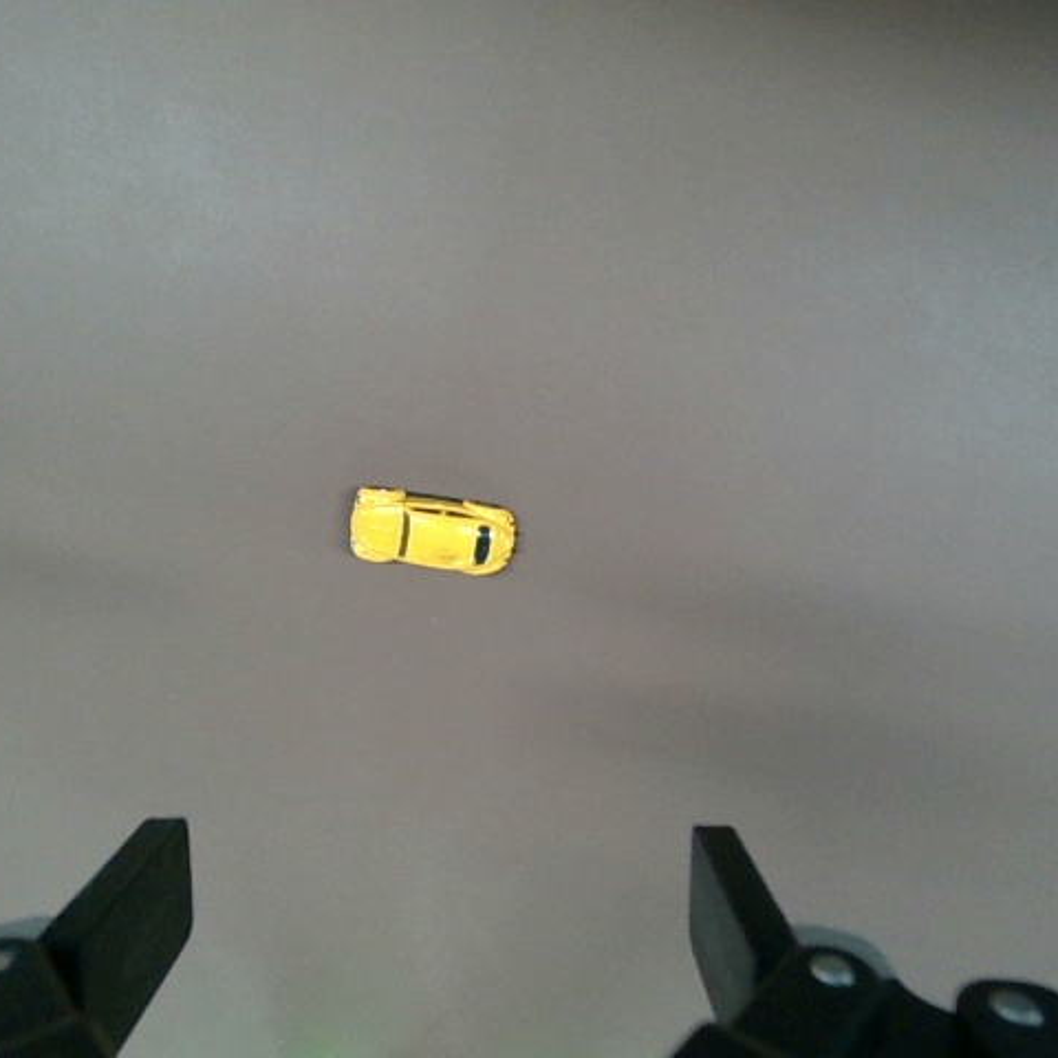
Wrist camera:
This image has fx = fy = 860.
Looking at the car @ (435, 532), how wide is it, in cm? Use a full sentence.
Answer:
From the image, the width of the car @ (435, 532) is estimated at 4.5 centimetres.
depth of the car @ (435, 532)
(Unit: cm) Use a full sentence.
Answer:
Along the camera's viewing axis, the car @ (435, 532) is 54.0 centimetres out.
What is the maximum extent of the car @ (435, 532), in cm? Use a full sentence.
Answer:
The real-world length of the car @ (435, 532) comes to approximately 10.9 centimetres.
